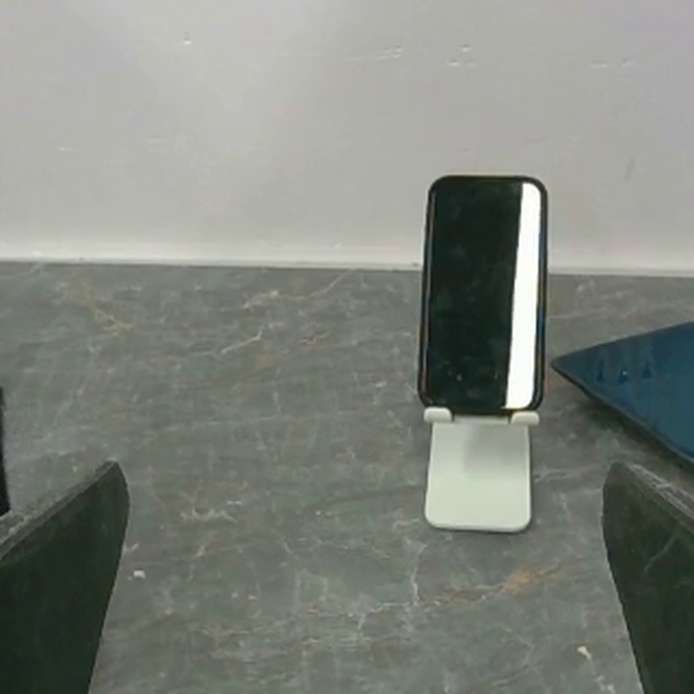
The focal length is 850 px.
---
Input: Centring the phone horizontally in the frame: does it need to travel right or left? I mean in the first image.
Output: Left.
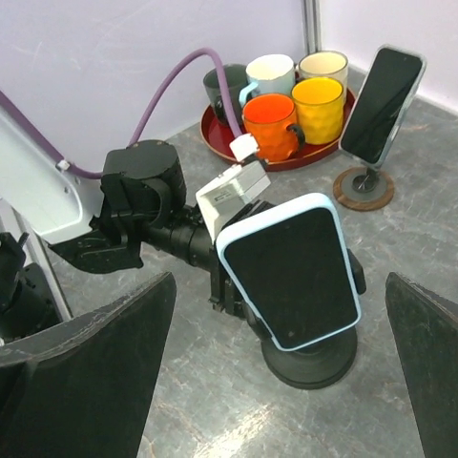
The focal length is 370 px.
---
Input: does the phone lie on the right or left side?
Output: Right.
